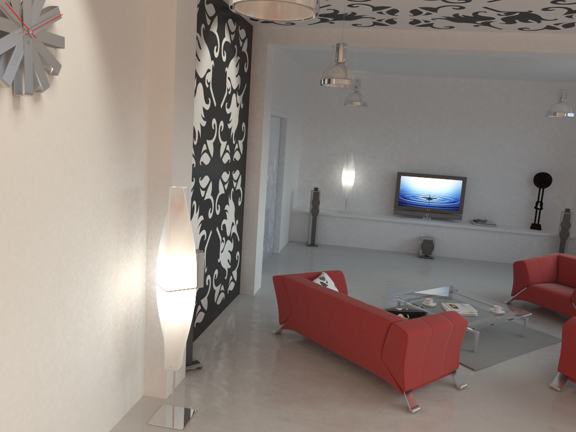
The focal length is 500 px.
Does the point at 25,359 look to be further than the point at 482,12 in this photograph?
No

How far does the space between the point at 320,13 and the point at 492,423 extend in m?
4.29

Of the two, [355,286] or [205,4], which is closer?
[205,4]

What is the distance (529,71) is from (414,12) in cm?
439

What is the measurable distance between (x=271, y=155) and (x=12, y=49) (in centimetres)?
618

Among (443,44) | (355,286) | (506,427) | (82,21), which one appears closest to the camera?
(82,21)

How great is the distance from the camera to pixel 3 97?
232 cm

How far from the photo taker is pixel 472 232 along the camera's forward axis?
31.8 ft

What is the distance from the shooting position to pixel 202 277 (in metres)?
4.47

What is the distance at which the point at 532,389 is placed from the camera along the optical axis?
465 centimetres

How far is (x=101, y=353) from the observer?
11.1ft

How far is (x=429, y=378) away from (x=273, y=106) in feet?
16.0

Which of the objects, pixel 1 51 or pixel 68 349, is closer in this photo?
pixel 1 51

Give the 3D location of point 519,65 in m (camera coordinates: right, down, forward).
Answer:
(3.68, -2.39, 7.93)

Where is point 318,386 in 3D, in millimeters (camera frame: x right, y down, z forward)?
(269, 1518, 4451)

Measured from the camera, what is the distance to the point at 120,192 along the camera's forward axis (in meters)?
3.44

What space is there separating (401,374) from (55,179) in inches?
119

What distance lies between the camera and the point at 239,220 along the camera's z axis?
21.2 feet

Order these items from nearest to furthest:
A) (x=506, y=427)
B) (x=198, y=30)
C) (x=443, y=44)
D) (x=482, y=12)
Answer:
(x=506, y=427) → (x=198, y=30) → (x=482, y=12) → (x=443, y=44)

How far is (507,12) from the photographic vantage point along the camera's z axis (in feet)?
16.0

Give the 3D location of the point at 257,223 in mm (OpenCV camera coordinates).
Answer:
(-408, 94, 6635)

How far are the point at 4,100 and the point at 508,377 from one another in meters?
4.78

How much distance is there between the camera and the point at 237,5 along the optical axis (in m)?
2.11
